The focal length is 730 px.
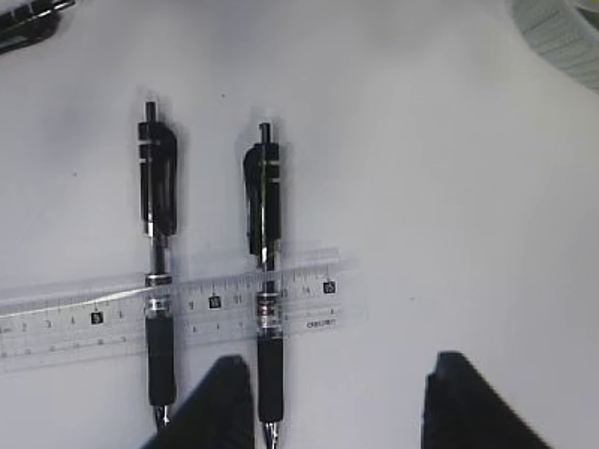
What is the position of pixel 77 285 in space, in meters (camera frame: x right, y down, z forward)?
(-0.098, 0.027, 0.332)

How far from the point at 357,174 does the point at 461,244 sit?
0.189 ft

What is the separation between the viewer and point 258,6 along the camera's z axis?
12.86 inches

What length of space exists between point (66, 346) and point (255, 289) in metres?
0.086

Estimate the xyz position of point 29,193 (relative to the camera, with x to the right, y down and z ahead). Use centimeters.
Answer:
(-11.8, -1.3, 33.1)

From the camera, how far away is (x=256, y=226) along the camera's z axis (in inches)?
12.72

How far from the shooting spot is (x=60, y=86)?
0.329 m

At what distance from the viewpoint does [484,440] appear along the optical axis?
0.288 ft

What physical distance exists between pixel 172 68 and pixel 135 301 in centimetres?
10.4

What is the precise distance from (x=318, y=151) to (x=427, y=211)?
2.23 inches

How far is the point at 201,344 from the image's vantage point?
1.094ft

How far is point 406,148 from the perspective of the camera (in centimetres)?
32.9

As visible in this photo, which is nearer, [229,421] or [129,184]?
[229,421]

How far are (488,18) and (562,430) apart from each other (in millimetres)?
191

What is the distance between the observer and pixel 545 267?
33.1 cm

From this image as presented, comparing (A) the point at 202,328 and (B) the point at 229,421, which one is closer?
(B) the point at 229,421

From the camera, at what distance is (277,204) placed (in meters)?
0.325

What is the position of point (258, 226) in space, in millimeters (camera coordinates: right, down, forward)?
(-18, 1, 323)

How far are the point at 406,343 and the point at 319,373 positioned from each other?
1.65 inches

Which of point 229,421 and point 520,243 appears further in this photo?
point 520,243

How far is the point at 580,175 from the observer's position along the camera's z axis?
1.081 feet
